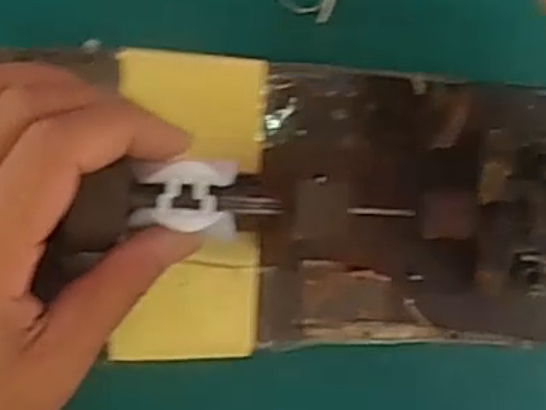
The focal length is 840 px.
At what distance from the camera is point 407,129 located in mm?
318

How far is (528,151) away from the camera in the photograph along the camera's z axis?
0.998 ft

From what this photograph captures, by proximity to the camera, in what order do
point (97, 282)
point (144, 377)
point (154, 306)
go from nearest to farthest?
1. point (97, 282)
2. point (154, 306)
3. point (144, 377)

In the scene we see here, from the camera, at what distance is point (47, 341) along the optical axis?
245mm

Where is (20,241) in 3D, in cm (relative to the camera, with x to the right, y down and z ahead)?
(-6.9, 1.0, 22.3)

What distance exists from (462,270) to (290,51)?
0.344 feet

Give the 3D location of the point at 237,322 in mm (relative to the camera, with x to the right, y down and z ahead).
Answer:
(-14, 42, 304)

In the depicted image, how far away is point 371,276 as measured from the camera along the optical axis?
314mm

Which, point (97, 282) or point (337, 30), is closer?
point (97, 282)

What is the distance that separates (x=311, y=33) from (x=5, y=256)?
15.3cm

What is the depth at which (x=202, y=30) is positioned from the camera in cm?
30.8

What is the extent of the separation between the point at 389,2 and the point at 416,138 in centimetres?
5.3

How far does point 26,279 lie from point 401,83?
0.161 meters

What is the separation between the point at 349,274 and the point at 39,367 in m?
0.121

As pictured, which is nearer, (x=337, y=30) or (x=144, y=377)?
(x=337, y=30)

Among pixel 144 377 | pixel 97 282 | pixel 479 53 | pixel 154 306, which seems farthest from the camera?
pixel 144 377

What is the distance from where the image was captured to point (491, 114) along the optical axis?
326 millimetres

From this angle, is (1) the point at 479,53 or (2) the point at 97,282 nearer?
(2) the point at 97,282

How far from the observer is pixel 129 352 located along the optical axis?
295mm

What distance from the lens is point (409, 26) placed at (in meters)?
0.326

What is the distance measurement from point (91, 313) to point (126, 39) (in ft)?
0.349

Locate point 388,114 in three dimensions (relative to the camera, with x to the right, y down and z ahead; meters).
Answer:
(0.042, -0.034, 0.318)

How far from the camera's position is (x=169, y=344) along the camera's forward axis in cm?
30.0
